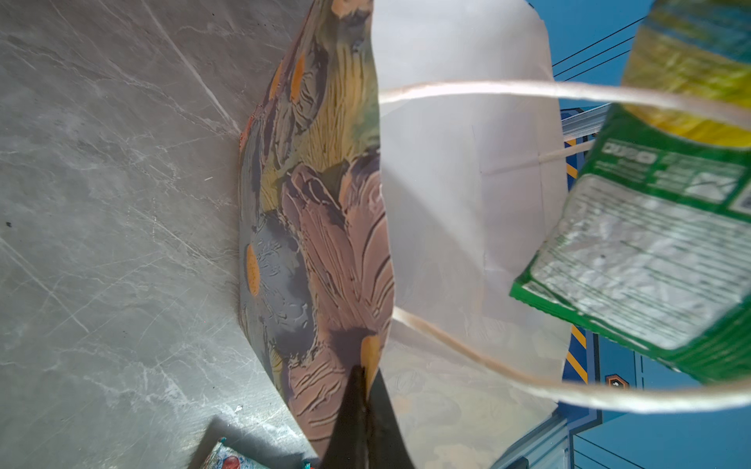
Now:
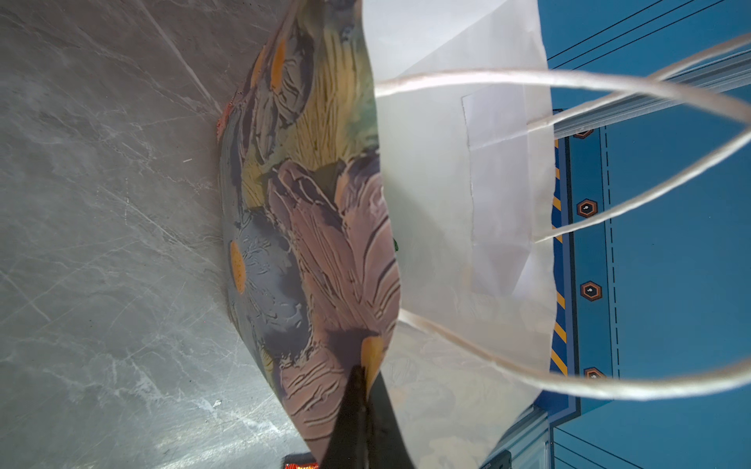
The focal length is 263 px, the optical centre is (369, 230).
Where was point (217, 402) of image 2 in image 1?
[238, 408]
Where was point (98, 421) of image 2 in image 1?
[132, 425]
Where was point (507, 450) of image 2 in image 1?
[524, 458]
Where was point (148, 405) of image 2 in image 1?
[176, 410]
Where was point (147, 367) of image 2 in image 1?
[174, 374]
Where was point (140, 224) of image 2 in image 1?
[166, 240]
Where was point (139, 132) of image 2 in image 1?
[164, 154]
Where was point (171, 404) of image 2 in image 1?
[196, 409]
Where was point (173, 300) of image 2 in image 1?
[197, 311]
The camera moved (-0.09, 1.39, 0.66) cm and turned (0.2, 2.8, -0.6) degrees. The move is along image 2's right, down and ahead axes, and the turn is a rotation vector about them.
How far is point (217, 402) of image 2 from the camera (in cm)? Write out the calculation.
Same point in image 1: (238, 408)
Lens distortion: small, but non-square pixels can throw off triangulation
Estimated depth ≈ 27.7 cm
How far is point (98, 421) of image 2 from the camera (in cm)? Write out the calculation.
Same point in image 1: (132, 425)
Lens distortion: small, but non-square pixels can throw off triangulation
Estimated depth ≈ 22.6 cm
